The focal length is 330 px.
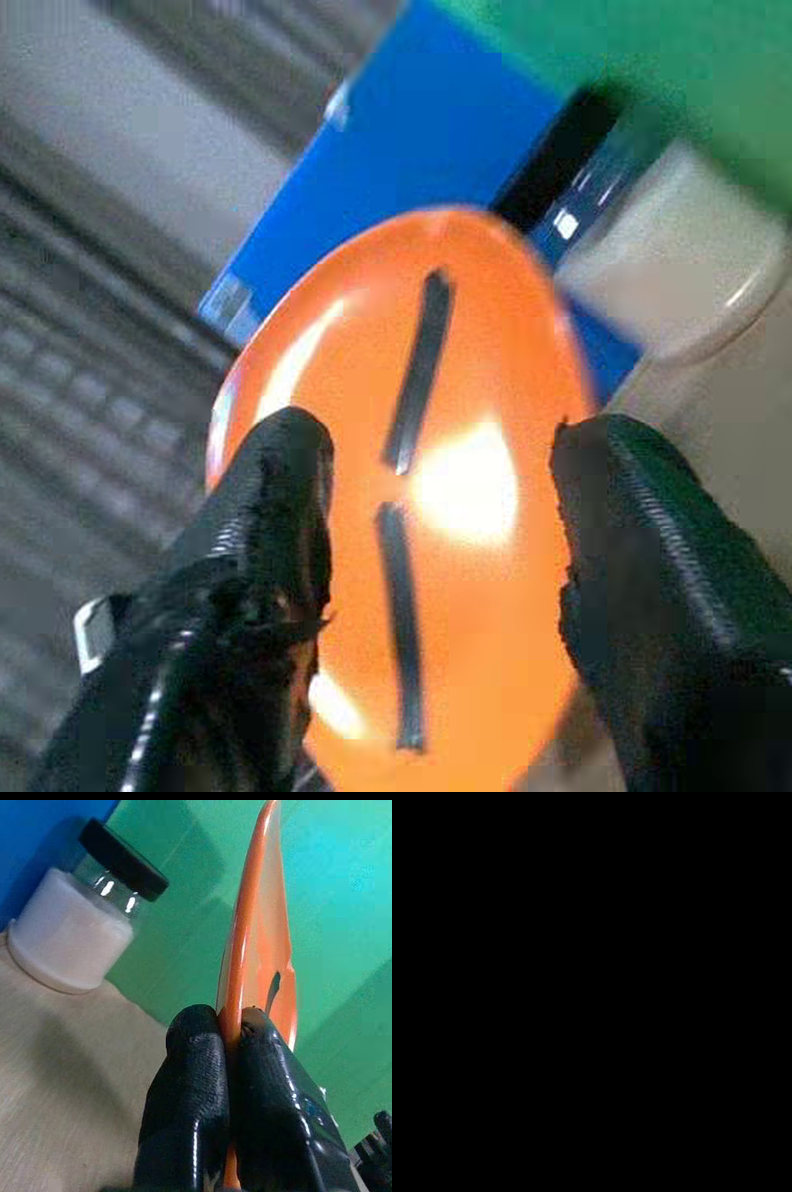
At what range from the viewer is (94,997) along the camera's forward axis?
40.5 centimetres

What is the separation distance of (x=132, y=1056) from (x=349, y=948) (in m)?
0.333

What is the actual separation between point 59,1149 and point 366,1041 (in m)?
0.475

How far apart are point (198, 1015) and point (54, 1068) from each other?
225 millimetres

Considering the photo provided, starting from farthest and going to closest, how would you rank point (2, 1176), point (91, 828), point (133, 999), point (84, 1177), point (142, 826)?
point (133, 999) > point (142, 826) > point (91, 828) > point (84, 1177) > point (2, 1176)

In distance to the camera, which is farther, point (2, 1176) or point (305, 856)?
point (305, 856)

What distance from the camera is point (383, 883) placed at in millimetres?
440

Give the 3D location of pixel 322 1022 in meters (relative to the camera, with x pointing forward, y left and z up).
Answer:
(0.509, -0.193, -0.041)

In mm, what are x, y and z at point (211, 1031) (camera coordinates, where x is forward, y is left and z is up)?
(72, -3, -8)

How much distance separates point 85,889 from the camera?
324 mm

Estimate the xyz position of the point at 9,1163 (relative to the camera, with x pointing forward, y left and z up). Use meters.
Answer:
(0.185, 0.103, -0.093)

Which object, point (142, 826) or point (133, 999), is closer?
point (142, 826)

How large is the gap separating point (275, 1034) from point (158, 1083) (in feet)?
0.088

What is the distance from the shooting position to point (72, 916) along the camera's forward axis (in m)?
0.326

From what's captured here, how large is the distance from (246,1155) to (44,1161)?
0.183 metres

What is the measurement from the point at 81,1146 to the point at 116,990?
26.4cm

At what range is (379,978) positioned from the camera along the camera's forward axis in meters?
0.489

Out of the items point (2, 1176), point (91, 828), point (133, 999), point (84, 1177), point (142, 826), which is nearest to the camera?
point (2, 1176)

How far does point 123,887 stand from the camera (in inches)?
13.03

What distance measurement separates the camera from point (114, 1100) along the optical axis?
0.942 ft

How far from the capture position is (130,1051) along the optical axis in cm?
37.0

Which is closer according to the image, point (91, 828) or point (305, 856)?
point (91, 828)

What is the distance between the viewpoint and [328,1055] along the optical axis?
53.2 centimetres
